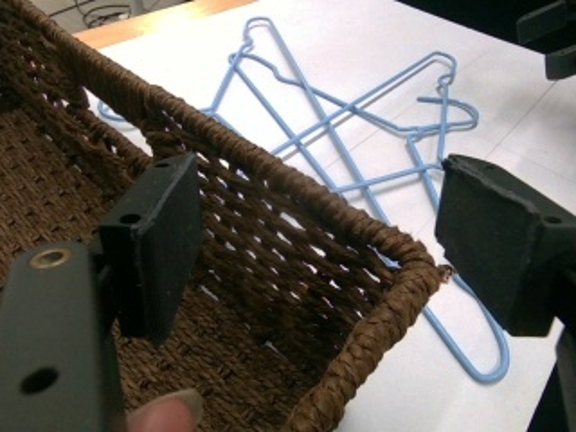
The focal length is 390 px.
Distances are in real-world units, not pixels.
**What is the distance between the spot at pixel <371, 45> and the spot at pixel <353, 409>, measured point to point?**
43.3 centimetres

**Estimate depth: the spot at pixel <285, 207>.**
15.0 centimetres

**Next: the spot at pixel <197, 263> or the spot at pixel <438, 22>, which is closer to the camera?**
The spot at pixel <197, 263>

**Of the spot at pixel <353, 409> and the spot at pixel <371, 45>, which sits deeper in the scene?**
The spot at pixel <371, 45>

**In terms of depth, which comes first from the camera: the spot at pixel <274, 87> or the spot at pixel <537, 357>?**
The spot at pixel <537, 357>

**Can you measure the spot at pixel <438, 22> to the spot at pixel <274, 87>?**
31.2 centimetres

